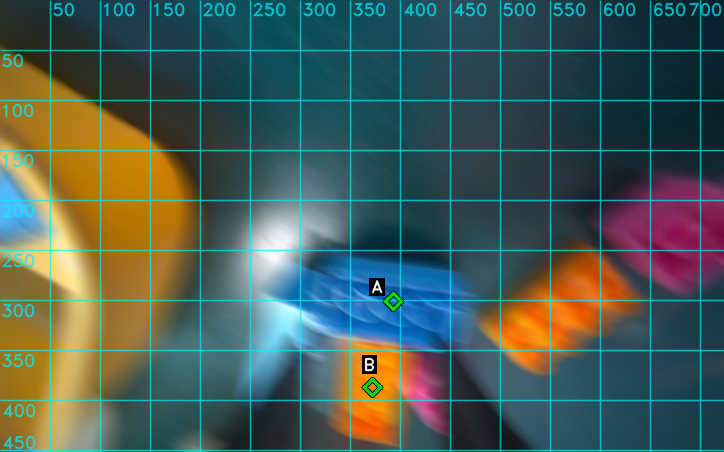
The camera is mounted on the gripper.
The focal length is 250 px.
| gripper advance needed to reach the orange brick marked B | 2.7 cm. |
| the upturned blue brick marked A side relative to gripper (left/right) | Right. |
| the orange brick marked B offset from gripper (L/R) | 0.6 cm right. |
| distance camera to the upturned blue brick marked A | 12.6 cm. |
